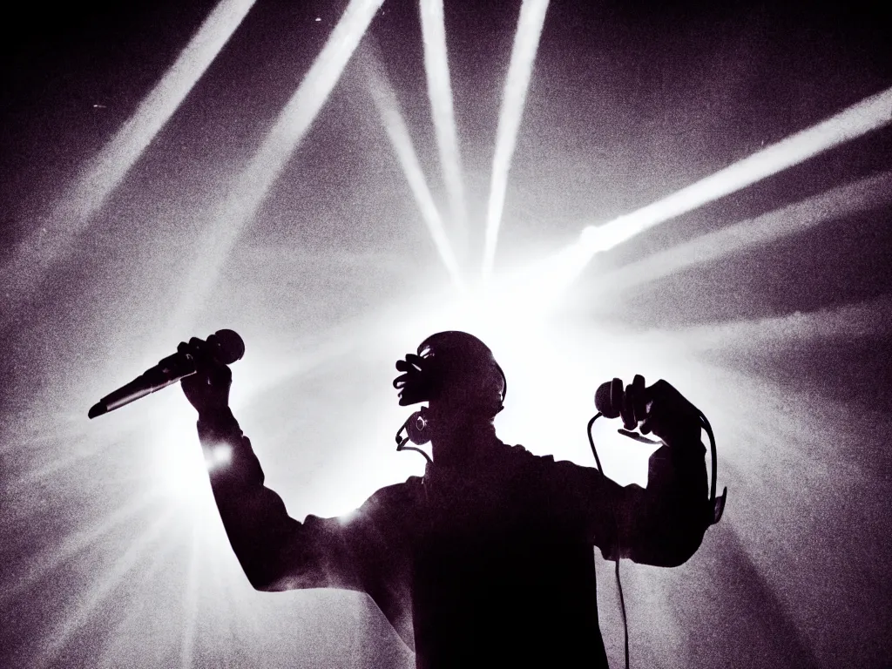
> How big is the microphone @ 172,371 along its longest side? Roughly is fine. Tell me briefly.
Roughly 26 cm.
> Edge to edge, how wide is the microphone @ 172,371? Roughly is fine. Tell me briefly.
Maybe 4 cm.
